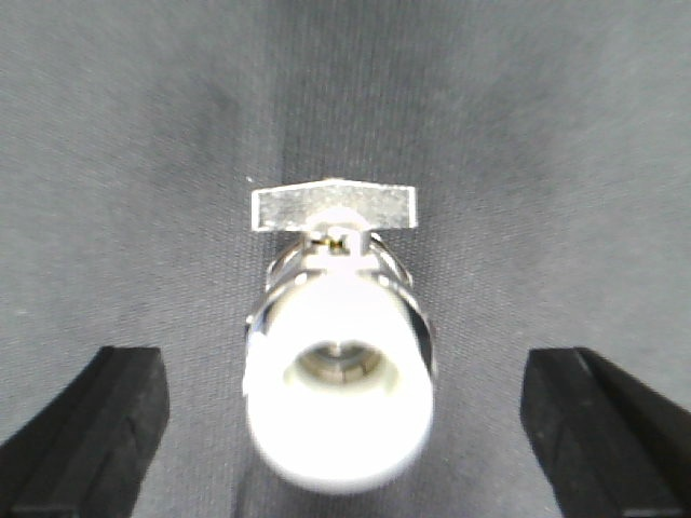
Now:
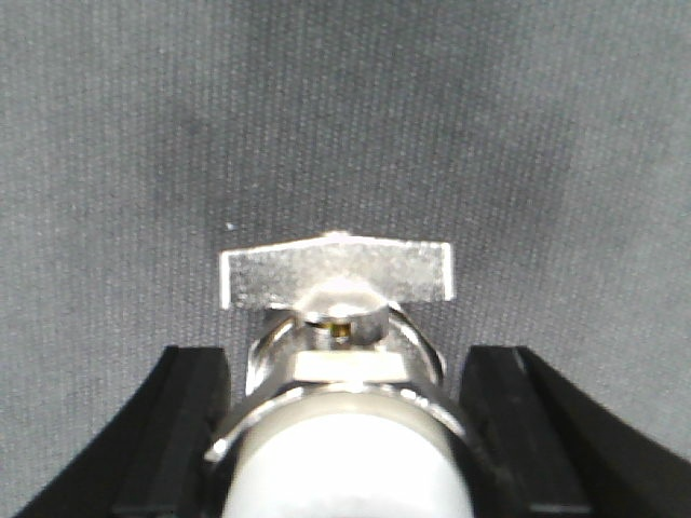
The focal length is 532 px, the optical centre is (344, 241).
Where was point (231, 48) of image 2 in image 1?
[253, 44]
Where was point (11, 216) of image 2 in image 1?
[83, 172]
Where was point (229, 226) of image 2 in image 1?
[249, 179]
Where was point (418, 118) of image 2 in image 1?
[391, 96]
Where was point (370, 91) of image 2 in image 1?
[356, 76]
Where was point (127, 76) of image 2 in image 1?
[176, 65]
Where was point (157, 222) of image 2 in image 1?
[194, 177]
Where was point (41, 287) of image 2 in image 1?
[103, 229]
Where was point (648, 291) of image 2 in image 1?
[573, 231]
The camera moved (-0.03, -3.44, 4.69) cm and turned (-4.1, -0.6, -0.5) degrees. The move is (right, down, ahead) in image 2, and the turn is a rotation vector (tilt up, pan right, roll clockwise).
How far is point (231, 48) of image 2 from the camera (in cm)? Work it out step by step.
In image 1: (253, 44)
Lens distortion: small
Without the rotation = (253, 44) rotated by (4.1, 0.6, 0.5) degrees = (258, -1)
Disparity in y = -1 − 48 = -49 px
Pixels from centre = -1 − 241 = -242 px
Depth = (focal length × move down − pixels from centre × move ahead) ÷ disparity = (532 × (-3.44) − (-242) × 4.69) ÷ (-49) = (-1830.08 − (-1134.98)) ÷ (-49) = -695.1 ÷ (-49) = 14.2 cm
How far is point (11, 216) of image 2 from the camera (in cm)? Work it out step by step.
In image 1: (83, 172)
Lens distortion: small
Without the rotation = (83, 172) rotated by (4.1, 0.6, 0.5) degrees = (88, 131)
Disparity in y = 131 − 216 = -85 px
Pixels from centre = 131 − 241 = -110 px
Depth = (focal length × move down − pixels from centre × move ahead) ÷ disparity = (532 × (-3.44) − (-110) × 4.69) ÷ (-85) = (-1830.08 − (-515.9)) ÷ (-85) = -1314.18 ÷ (-85) = 15.5 cm
